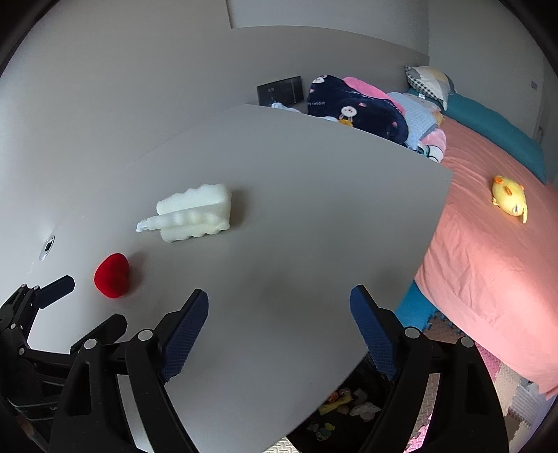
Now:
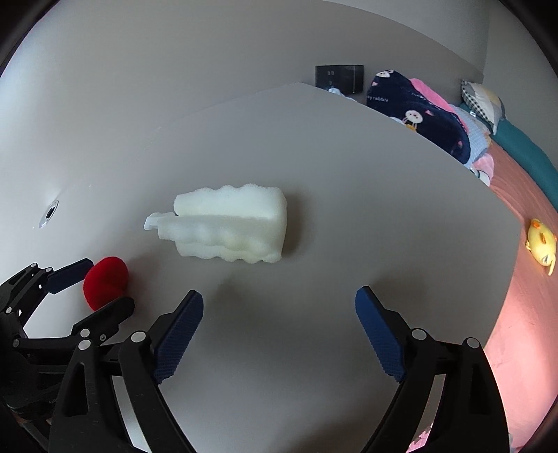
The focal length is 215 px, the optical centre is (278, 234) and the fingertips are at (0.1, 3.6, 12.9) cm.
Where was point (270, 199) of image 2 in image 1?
[218, 191]
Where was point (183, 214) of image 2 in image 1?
[163, 213]
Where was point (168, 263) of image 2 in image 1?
[158, 250]
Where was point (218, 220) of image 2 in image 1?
[186, 209]
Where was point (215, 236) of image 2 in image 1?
[185, 217]
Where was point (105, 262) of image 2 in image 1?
[110, 258]
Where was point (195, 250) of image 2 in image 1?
[175, 234]
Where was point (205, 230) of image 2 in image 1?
[179, 215]
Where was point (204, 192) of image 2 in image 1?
[176, 196]
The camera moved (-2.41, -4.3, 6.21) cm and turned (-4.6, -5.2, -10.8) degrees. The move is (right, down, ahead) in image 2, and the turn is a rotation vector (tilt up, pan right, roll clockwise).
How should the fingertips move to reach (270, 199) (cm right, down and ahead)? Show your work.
Match in image 1: (218, 191)
Lens distortion: too large to triangulate
Estimated depth ≈ 13.4 cm
Right of the camera = (x − centre x) × depth / focal length = (270 − 278) × 13.4 / 215 = -0.5 cm
Down from the camera = (y − centre y) × depth / focal length = (199 − 234) × 13.4 / 215 = -2.2 cm
Offset = (right, down, depth) − fingertips = (-0.5, -2.2, 13.4) − (0.1, 3.6, 12.9) = (-0.6, -5.8, 0.5) cm
Between the fingers? no
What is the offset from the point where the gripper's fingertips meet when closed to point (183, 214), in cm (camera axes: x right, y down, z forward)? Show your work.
Match in image 1: (163, 213)
Lens distortion: too large to triangulate
Estimated depth ≈ 13.3 cm
Right of the camera ≈ -6.4 cm
Down from the camera ≈ -1.3 cm
Offset = (right, down, depth) − fingertips = (-6.4, -1.3, 13.3) − (0.1, 3.6, 12.9) = (-6.5, -4.9, 0.4) cm
Between the fingers? no
